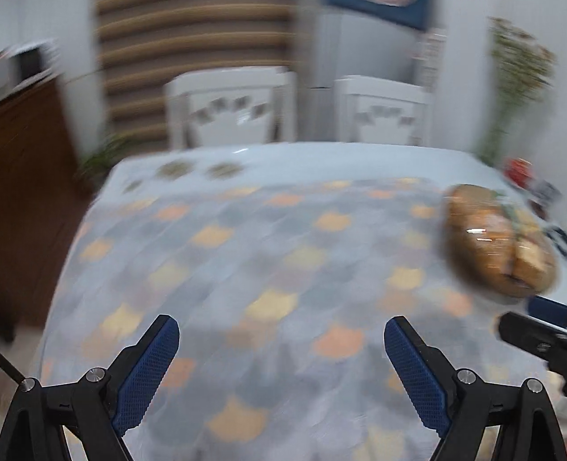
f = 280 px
Can you tell me which is farther away, the point at (220, 201) or the point at (196, 42)? Answer in JSON. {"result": "point at (196, 42)"}
Can you tell me which is farther away, the point at (504, 221) or the point at (262, 73)? Answer in JSON. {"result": "point at (262, 73)"}
Can you tell me which is farther away, the point at (225, 196) or the point at (104, 397)? Answer in JSON. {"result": "point at (225, 196)"}
Range to the point at (144, 265)? (in metres) A rough figure will do. Answer in JSON. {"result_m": 0.35}
How far off is the point at (225, 196) from the point at (262, 73)? (in metres) A rough figure will do. Answer in JSON. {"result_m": 0.48}
I want to know how far the point at (144, 265) is from the point at (220, 201). (in metres) A rough figure will do. Answer in JSON. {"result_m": 0.17}
The point at (196, 42) from the point at (504, 221), distance? (in metres) A rough figure will do. Answer in JSON. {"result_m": 1.76}
